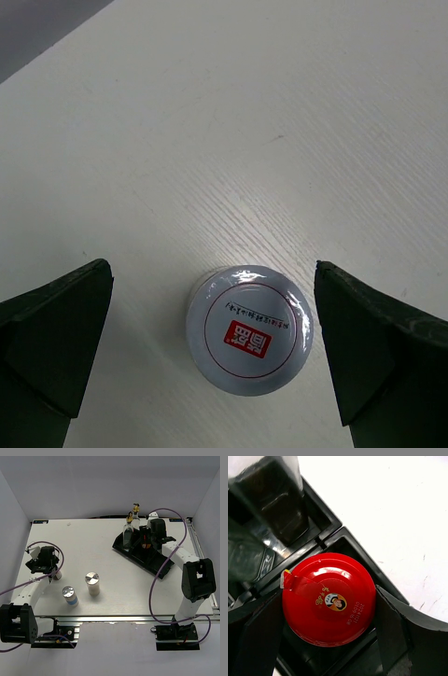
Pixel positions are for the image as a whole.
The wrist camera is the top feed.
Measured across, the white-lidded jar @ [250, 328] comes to 6.0 cm.
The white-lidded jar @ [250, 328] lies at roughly 17.1 cm from the camera.
